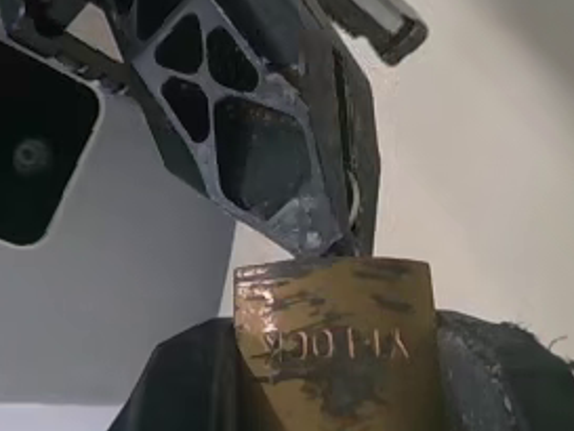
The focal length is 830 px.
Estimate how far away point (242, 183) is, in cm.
11.6
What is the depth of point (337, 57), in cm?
11.7
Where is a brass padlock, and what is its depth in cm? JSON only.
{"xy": [337, 333], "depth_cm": 9.3}
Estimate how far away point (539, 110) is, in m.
0.255
